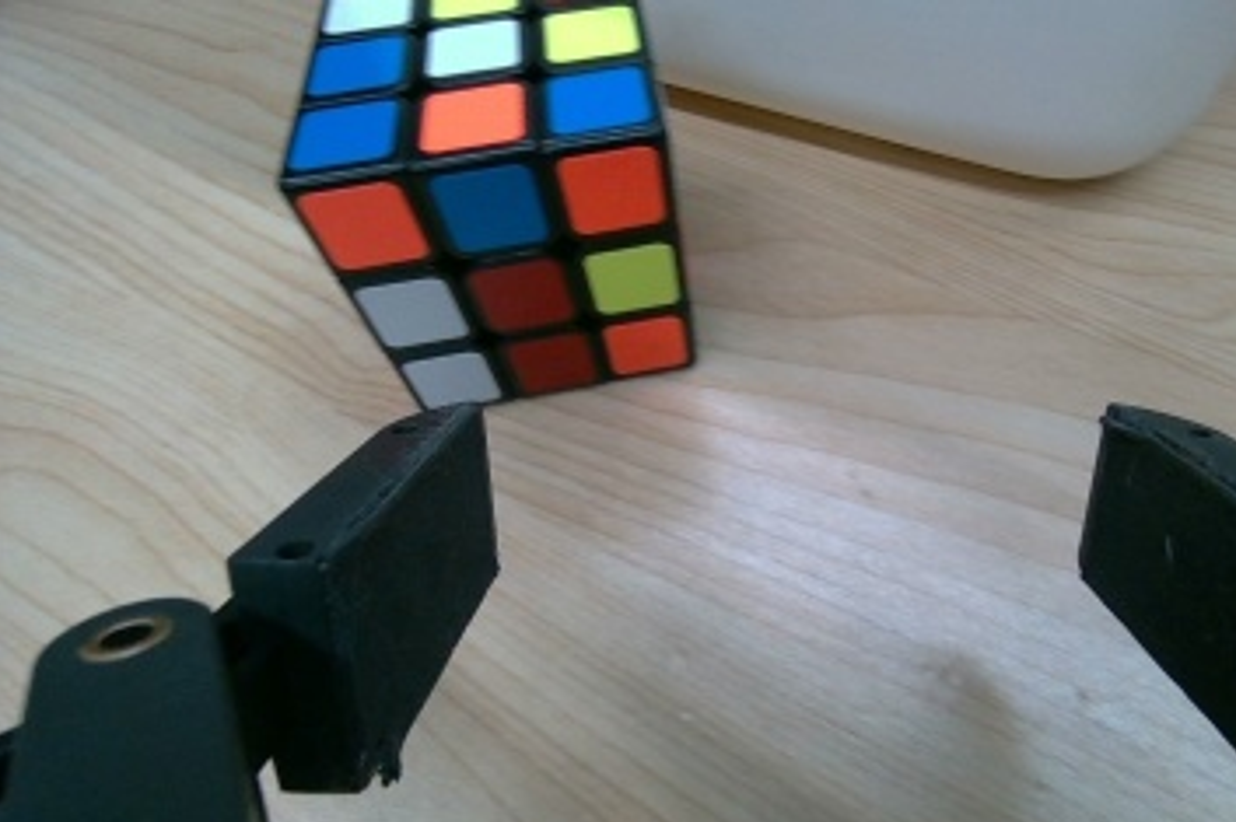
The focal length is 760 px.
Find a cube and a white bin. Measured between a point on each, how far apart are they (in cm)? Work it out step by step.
Cube: pixel (491, 211), depth ≈ 11.4 cm
White bin: pixel (968, 68), depth ≈ 15.7 cm
Gap in the image plane ≈ 9.5 cm
Depth gap = 15.7 - 11.4 = 4.3 cm
Straight-line distance = sqrt(gap in the image plane^2 + depth gap^2) = sqrt(9.5^2 + 4.3^2) = 10.4 cm
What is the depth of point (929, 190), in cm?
18.3
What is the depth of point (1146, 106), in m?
0.154
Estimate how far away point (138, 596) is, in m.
0.132
